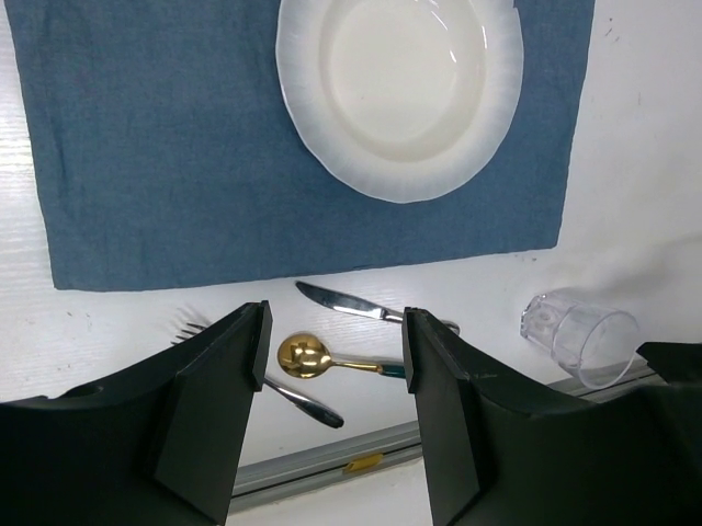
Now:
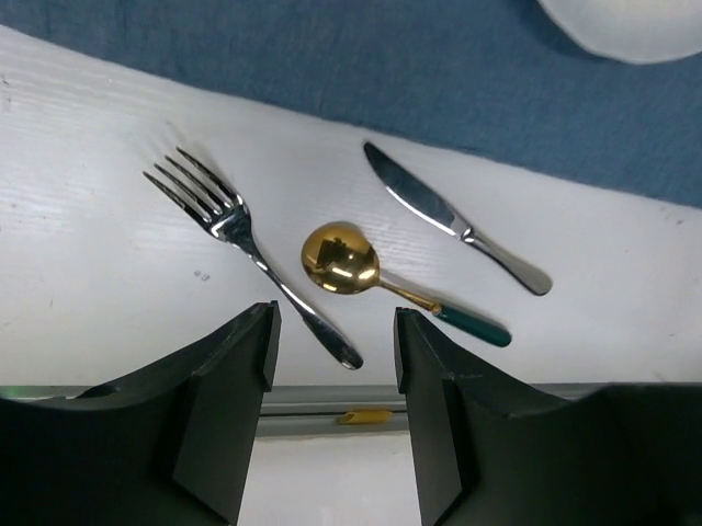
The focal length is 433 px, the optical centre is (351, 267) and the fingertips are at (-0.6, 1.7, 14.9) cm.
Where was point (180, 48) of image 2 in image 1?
[177, 271]
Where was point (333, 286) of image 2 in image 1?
[307, 374]
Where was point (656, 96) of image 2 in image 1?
[469, 199]
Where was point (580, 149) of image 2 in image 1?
[434, 242]
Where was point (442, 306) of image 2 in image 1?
[383, 366]
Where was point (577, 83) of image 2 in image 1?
[413, 209]
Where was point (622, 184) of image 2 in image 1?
[476, 252]
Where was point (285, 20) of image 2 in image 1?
[229, 240]
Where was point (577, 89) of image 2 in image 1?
[414, 212]
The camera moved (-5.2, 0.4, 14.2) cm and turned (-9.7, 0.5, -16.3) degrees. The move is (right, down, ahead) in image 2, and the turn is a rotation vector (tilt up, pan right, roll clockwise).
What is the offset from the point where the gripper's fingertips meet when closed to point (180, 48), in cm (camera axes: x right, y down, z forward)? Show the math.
Same point in image 1: (177, 271)
Lens distortion: small
Without the rotation = (177, 271) rotated by (9.7, -0.5, 16.3) degrees = (185, 147)
Disparity in y = 147 - 48 = 99 px
Pixels from centre = 147 - 267 = -120 px
Depth = (focal length * move down - pixels from centre * move ahead) / disparity = (433 * 0.4 - (-120) * 14.2) / 99 = (173.2 - (-1704)) / 99 = 1877.2 / 99 = 19.0 cm
Right of the camera: about -7.6 cm
Down from the camera: about -9.8 cm
Offset = (right, down, depth) - fingertips = (-7.6, -9.8, 19.0) - (-0.6, 1.7, 14.9) = (-7.0, -11.5, 4.1) cm
Between the fingers? no
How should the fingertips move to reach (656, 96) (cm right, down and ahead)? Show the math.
Same point in image 1: (469, 199)
Lens distortion: small
Without the rotation = (469, 199) rotated by (9.7, -0.5, 16.3) degrees = (494, 160)
Disparity in x = 494 - 656 = -162 px
Pixels from centre = 494 - 351 = 143 px
Depth = (focal length * move right - pixels from centre * move ahead) / disparity = (433 * (-5.2) - 143 * 14.2) / (-162) = (-2251.6 - 2030.6) / (-162) = -4282.2 / (-162) = 26.4 cm
Right of the camera: about 18.9 cm
Down from the camera: about -10.6 cm
Offset = (right, down, depth) - fingertips = (18.9, -10.6, 26.4) - (-0.6, 1.7, 14.9) = (19.5, -12.3, 11.5) cm
Between the fingers? no
